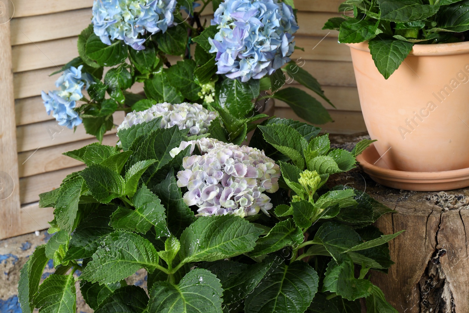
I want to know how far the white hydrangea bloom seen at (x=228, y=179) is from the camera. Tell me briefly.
1.40 meters or so.
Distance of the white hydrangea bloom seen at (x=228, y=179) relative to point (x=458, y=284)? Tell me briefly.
~0.35 meters
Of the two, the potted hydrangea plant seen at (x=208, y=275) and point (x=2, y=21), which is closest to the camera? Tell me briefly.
The potted hydrangea plant seen at (x=208, y=275), I think.
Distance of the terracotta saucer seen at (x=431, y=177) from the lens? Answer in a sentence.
It's roughly 1.56 meters from the lens.
